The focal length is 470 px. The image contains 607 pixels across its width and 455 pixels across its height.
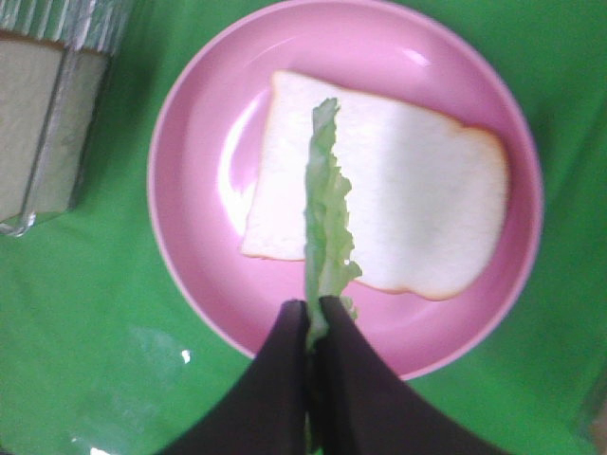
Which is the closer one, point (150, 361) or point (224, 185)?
point (224, 185)

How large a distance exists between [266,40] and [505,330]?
210 mm

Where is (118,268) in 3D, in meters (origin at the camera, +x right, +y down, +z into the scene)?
(-0.122, 0.038, 0.313)

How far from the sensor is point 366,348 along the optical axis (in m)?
0.092

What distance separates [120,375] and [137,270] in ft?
0.248

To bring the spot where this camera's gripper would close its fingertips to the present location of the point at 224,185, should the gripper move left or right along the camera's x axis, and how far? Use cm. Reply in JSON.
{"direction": "left", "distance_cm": 4.8}

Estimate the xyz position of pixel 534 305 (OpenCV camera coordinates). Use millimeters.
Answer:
(128, 53, 265)

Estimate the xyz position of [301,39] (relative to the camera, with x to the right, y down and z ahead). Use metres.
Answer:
(-0.002, -0.094, 0.261)

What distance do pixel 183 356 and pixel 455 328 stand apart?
0.568ft

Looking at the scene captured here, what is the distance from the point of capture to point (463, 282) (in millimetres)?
246

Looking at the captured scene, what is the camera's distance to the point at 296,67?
0.871 ft

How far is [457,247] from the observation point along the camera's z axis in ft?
0.796

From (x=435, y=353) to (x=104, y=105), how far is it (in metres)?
0.245

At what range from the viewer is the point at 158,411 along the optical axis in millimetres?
322

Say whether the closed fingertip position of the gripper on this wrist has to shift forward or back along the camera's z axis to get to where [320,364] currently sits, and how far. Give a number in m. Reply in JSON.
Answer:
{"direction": "back", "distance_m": 0.021}

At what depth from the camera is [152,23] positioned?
28.7 cm

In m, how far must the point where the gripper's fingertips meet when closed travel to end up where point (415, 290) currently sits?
0.142

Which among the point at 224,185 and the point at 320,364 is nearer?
the point at 320,364

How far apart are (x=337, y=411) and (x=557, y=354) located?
24.0cm

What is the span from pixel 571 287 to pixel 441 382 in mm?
90

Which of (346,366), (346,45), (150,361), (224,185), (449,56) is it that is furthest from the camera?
(150,361)

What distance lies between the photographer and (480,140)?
0.780 feet

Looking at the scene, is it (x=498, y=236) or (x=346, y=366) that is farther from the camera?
(x=498, y=236)

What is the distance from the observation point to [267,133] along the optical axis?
256 millimetres

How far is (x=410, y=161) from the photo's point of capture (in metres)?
0.241

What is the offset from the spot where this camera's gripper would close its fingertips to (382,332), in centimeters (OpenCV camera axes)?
(4.5, 3.9, 15.2)

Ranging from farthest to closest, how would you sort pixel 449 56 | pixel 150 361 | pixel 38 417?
pixel 38 417 → pixel 150 361 → pixel 449 56
